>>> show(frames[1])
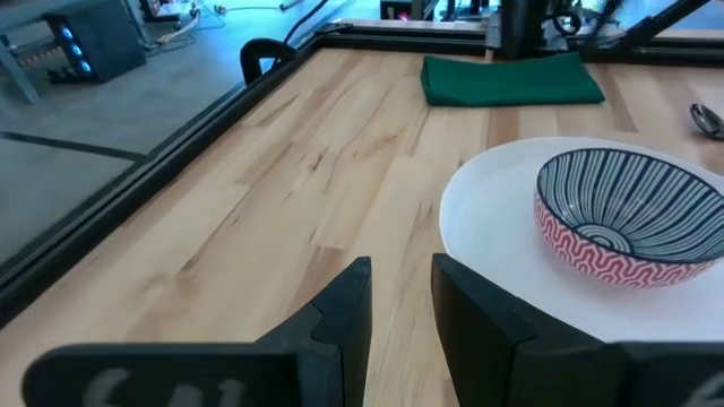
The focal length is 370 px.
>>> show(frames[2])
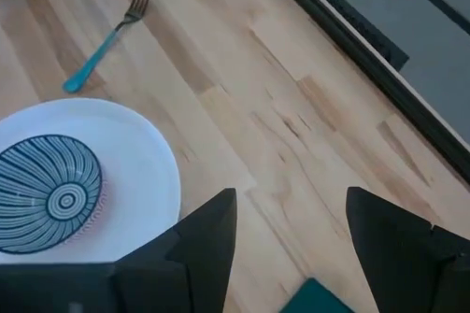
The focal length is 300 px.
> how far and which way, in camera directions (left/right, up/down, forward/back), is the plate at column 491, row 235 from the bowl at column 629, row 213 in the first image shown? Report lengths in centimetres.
left 10.8, down 1.9, forward 1.5
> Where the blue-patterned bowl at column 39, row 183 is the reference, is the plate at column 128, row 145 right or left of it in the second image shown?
right
